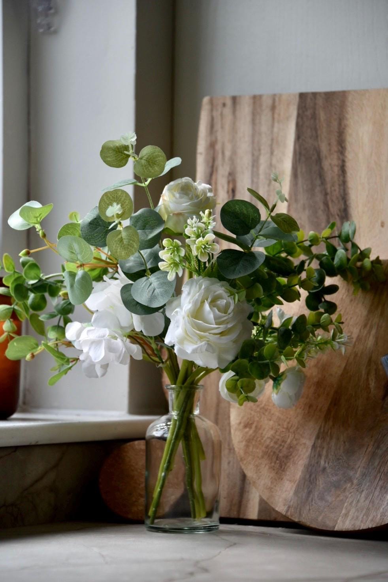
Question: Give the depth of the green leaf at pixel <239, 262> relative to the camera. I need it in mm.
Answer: 1017 millimeters

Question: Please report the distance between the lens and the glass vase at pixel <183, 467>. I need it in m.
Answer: 1.102 meters

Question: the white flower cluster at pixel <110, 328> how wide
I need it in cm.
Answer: 7.7 centimeters

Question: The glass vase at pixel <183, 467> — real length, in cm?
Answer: 15.7 centimeters

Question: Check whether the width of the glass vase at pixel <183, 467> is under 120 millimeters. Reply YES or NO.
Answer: YES

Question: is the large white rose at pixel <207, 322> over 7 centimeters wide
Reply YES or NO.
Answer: YES

